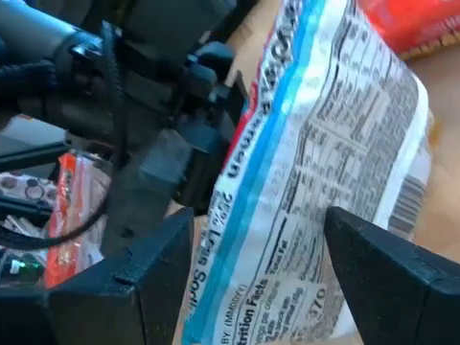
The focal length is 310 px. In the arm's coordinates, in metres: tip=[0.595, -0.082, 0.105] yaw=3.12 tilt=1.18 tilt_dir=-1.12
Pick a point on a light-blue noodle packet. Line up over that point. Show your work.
Light-blue noodle packet: pixel (317, 164)
Where the gripper would land: (385, 274)
Offset right in the picture ~ 0.023 m, after correcting for the viewing angle (in raw pixels, the point is left of the landing spot)
Offset up in the picture ~ 0.015 m
Picture right, in the arm's axes = (cos(yaw), sin(yaw)) = (cos(3.12), sin(3.12)) = (-1.000, 0.022)
Picture up, in the arm's axes = (-sin(yaw), cos(yaw)) = (-0.022, -1.000)
Move = offset right * picture right + offset up * picture up = 0.023 * (-1.000, 0.022) + 0.015 * (-0.022, -1.000) = (-0.023, -0.014) m
New position = tip + move = (0.595, -0.082) + (-0.023, -0.014) = (0.572, -0.096) m
Distance to move = sqrt((-0.023)**2 + (-0.014)**2) = 0.027 m
Lined up already (within 0.02 m)? 0.027 >= 0.02, so no
